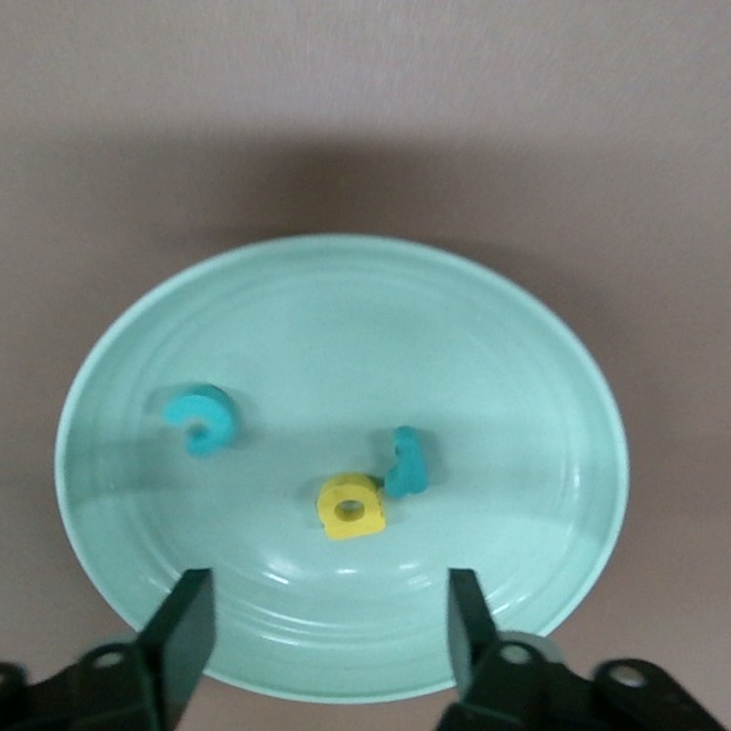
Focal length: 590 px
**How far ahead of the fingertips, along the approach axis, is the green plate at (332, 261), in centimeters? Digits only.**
2.7

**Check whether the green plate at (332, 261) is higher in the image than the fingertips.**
yes

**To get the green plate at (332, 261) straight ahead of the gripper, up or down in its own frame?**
up

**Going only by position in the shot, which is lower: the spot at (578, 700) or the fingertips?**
the spot at (578, 700)

